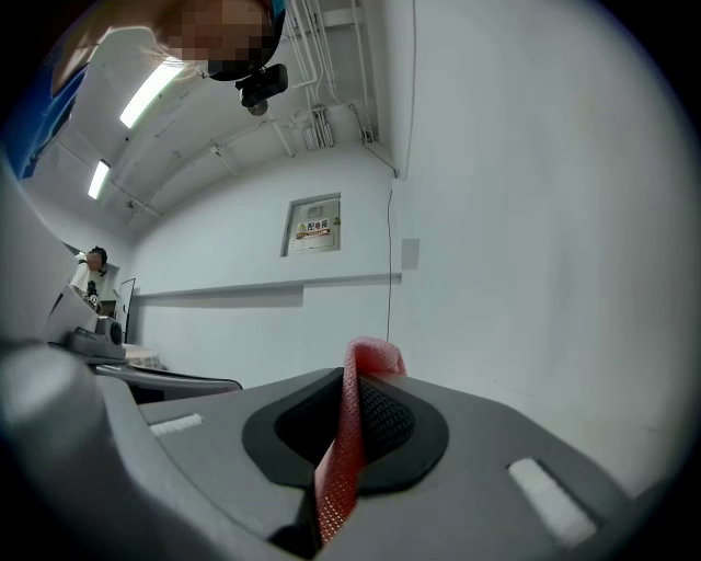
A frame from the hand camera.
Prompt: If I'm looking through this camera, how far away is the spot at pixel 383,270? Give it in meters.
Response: The range from the camera to the spot at pixel 383,270 is 1.0 m.

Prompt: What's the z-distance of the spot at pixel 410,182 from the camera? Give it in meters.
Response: The z-distance from the camera to the spot at pixel 410,182 is 1.0 m.

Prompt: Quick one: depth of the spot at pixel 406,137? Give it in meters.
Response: Along the camera's viewing axis, the spot at pixel 406,137 is 0.8 m out.

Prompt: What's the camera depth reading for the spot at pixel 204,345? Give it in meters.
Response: From the viewpoint of this photo, the spot at pixel 204,345 is 1.2 m away.

